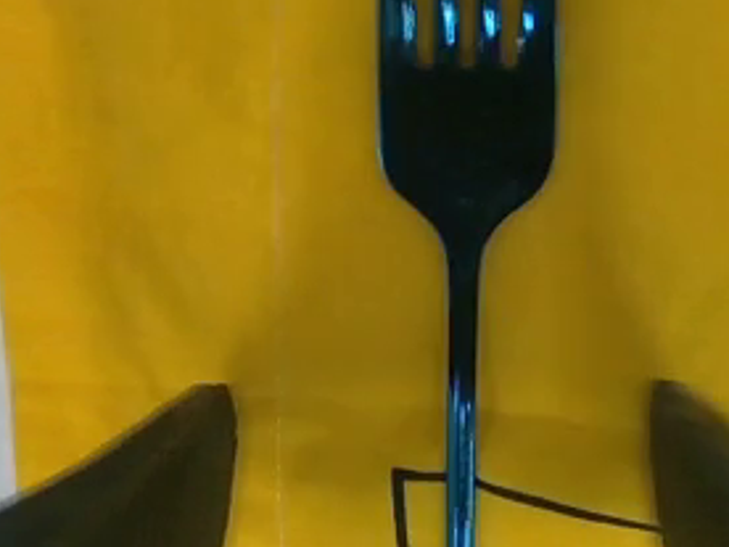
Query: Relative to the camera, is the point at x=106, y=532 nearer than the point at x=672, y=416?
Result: Yes.
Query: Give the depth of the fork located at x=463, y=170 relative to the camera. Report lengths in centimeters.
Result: 13.9
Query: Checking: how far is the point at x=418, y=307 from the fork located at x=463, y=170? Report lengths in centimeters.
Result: 2.2
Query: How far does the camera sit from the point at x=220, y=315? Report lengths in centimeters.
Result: 15.3
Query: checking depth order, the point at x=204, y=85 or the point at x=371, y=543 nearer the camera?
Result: point at x=204, y=85
